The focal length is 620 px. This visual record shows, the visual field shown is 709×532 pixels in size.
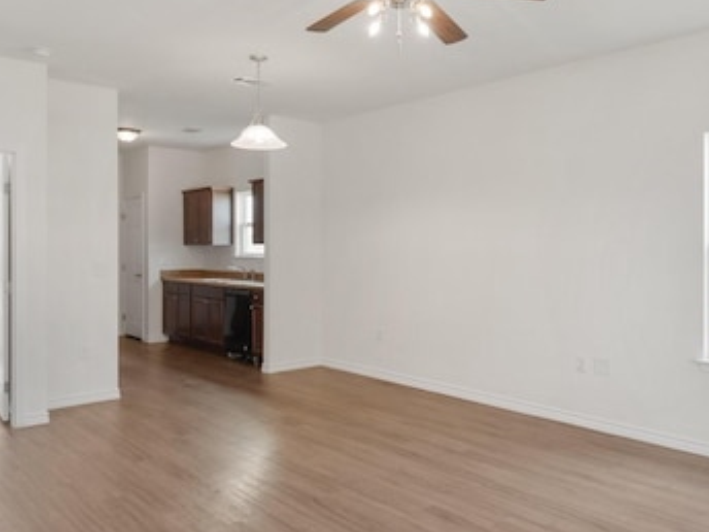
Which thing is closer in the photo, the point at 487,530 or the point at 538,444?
the point at 487,530

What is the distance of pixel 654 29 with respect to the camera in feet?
13.2

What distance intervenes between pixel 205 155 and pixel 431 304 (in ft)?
16.9

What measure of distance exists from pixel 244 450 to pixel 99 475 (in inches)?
35.5

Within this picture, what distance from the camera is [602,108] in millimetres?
4604

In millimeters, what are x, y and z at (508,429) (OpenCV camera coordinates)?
(1196, 1263, 4712)

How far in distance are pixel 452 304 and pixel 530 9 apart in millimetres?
2871

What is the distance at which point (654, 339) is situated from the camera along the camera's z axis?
14.1 ft

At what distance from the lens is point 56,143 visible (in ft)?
18.0

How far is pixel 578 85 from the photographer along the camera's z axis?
4.75m

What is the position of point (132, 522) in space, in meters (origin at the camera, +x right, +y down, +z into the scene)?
(-1.10, 1.29, 3.20)

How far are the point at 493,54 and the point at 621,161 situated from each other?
125 centimetres

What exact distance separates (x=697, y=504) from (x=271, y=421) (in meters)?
3.09

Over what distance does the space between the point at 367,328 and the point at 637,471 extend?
348cm

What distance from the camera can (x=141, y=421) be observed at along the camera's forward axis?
506 centimetres

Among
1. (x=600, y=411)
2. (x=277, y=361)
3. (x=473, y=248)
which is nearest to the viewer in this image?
(x=600, y=411)

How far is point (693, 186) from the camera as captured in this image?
13.5 feet

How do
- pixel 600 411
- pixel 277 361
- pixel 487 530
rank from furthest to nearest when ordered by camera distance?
pixel 277 361 → pixel 600 411 → pixel 487 530

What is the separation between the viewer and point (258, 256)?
8.84m

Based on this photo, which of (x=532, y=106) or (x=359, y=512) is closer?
(x=359, y=512)

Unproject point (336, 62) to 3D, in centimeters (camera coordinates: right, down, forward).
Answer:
(-12, -160, 491)

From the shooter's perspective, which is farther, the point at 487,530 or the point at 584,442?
the point at 584,442

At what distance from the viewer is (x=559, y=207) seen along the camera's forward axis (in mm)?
4903
